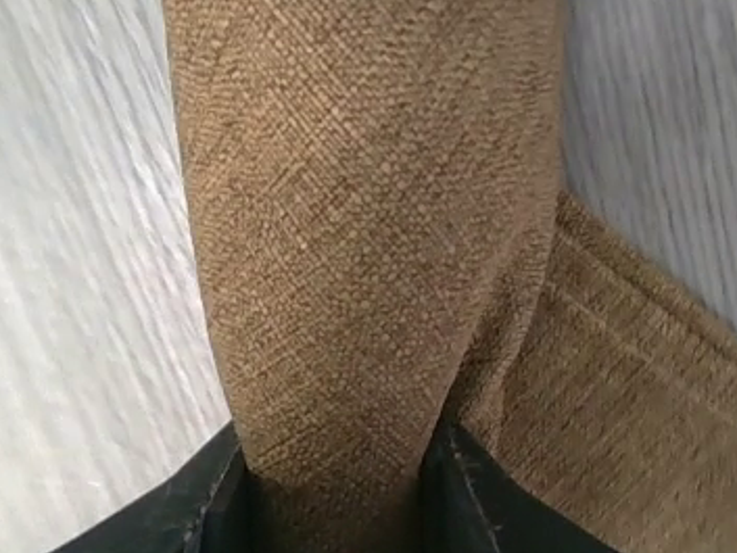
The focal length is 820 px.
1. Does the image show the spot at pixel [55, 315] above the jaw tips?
yes
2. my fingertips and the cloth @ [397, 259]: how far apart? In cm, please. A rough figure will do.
roughly 5 centimeters
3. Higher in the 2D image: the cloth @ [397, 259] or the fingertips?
the cloth @ [397, 259]
